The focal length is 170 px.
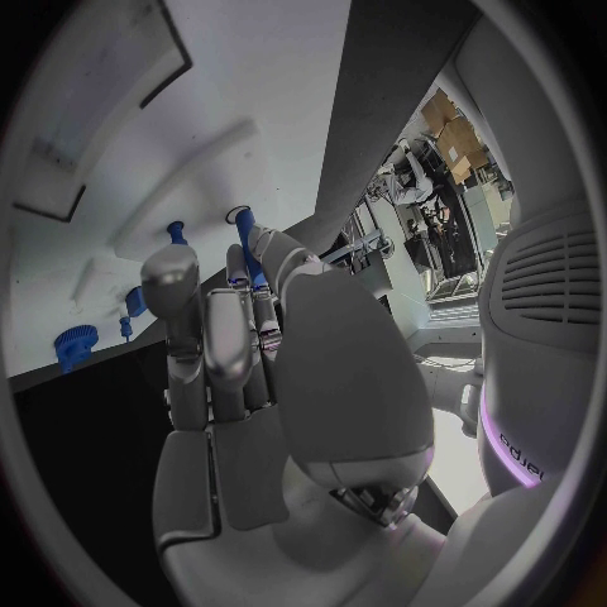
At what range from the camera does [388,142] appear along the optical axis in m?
0.142

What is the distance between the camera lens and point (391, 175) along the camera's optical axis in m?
2.048

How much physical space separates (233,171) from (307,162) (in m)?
0.067

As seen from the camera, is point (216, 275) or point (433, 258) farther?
point (433, 258)

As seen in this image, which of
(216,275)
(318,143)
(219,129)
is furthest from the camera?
(216,275)

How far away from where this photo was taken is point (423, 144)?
1.685m

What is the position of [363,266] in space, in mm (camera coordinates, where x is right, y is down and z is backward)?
(584, -273, -1480)

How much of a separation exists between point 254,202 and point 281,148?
4.7cm

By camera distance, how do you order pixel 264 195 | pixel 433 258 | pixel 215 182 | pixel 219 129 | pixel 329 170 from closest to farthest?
pixel 219 129, pixel 215 182, pixel 264 195, pixel 329 170, pixel 433 258

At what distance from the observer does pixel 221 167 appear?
0.079 metres

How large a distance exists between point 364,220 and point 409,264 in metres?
1.254

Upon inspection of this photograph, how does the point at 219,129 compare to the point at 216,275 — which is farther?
the point at 216,275

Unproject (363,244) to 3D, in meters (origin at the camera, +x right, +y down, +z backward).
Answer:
(0.549, -0.405, -1.373)

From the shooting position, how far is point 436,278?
9.569 ft

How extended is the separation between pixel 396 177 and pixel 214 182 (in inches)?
114.42

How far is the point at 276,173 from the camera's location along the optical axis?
0.383 ft

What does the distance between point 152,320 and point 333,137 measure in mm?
331

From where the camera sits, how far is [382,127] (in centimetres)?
11.5

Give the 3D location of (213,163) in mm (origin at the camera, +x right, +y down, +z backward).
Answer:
(-47, -60, -73)

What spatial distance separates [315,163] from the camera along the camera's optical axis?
131 millimetres

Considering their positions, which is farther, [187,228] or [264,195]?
[264,195]

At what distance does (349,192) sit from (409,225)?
3440 mm

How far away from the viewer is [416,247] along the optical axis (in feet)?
9.380
